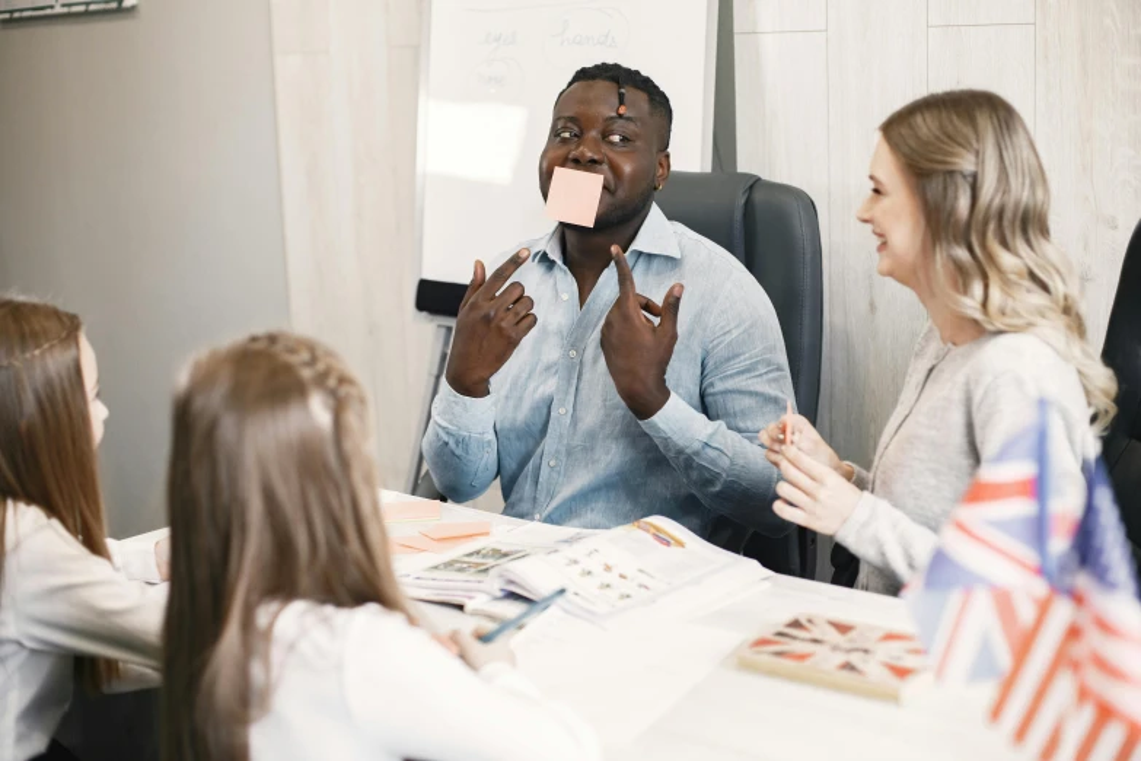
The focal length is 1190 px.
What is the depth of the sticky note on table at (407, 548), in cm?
162.1
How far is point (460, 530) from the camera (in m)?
1.695
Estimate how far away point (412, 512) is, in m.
1.792
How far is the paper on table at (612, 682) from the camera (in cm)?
124.1
